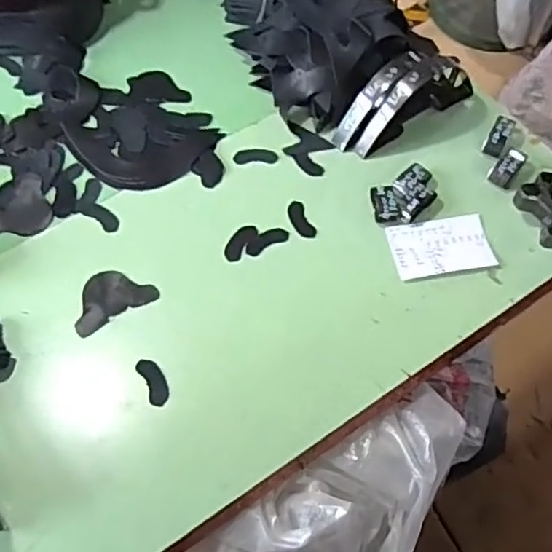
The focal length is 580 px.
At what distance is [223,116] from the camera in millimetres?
1064

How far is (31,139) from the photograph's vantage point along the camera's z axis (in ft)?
3.431

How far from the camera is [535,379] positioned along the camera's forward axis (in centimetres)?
155.3

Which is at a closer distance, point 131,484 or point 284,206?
point 131,484

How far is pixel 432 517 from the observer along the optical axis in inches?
50.08

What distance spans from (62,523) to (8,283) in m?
0.372

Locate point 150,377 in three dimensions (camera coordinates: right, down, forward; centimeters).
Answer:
(-17.7, 14.6, 81.3)

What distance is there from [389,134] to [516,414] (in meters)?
0.943

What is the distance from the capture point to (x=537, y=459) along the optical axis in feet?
4.332

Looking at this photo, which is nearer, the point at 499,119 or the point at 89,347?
the point at 89,347

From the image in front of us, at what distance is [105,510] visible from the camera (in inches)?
28.34

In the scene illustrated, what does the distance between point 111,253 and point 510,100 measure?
1.235 meters

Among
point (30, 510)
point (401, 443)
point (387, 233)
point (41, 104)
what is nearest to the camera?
point (30, 510)

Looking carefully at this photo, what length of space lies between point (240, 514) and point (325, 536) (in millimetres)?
117

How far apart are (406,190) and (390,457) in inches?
16.60

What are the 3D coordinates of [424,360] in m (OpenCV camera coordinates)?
(0.215, 0.125, 0.828)

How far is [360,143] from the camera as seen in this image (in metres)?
1.015

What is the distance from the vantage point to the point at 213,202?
0.965m

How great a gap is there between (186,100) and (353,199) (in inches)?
14.65

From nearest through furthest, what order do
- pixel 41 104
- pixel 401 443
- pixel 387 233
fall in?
pixel 401 443
pixel 387 233
pixel 41 104

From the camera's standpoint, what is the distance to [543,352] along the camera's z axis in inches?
60.71

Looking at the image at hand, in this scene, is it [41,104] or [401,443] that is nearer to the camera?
[401,443]

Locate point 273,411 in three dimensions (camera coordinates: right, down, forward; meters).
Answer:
(-0.003, 0.187, 0.777)
